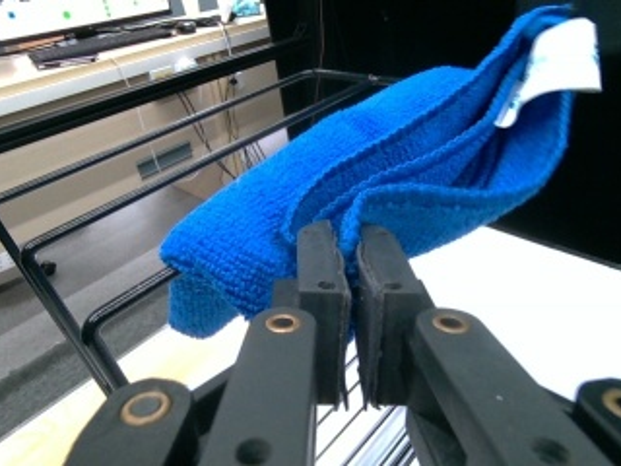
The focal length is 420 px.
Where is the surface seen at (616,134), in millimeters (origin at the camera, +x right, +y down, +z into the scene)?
(703, -226, 981)

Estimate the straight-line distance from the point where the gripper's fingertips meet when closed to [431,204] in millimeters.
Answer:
34

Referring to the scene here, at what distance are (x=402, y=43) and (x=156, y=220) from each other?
48.43 inches

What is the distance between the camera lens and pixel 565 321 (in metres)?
0.418

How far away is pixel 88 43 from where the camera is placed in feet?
4.392

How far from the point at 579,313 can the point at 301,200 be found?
0.429 m

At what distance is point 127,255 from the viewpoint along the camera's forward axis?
1657mm

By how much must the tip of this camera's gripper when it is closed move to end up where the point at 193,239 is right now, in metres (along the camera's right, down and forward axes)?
(-0.035, -0.006, -0.013)

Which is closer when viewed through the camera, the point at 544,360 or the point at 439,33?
the point at 544,360

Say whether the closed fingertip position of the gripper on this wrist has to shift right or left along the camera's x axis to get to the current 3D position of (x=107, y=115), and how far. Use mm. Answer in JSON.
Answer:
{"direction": "left", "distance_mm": 465}

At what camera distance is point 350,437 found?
341 millimetres

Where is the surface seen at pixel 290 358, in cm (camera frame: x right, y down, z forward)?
(-0.3, 1.8, 6.0)

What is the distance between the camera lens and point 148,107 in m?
1.333

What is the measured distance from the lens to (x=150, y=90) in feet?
3.265

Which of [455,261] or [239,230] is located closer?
[239,230]

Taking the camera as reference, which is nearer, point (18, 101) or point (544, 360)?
point (544, 360)

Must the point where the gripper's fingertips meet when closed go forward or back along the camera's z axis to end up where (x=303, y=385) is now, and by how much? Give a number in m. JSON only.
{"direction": "back", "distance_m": 0.058}

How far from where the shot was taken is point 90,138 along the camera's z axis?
4.085ft

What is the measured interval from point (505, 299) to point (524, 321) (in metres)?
0.031

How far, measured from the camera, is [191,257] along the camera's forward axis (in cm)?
10.0

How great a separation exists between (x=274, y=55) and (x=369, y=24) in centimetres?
33.5

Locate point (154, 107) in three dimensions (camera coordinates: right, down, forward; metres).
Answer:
(-0.507, -0.405, 1.348)

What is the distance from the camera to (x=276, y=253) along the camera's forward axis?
3.93 inches

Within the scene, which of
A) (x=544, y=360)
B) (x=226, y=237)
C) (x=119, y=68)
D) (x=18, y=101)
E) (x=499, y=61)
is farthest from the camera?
(x=119, y=68)

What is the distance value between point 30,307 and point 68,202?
0.472 metres

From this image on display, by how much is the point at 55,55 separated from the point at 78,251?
0.798 m

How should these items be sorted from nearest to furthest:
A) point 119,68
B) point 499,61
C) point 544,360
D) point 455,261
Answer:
1. point 499,61
2. point 544,360
3. point 455,261
4. point 119,68
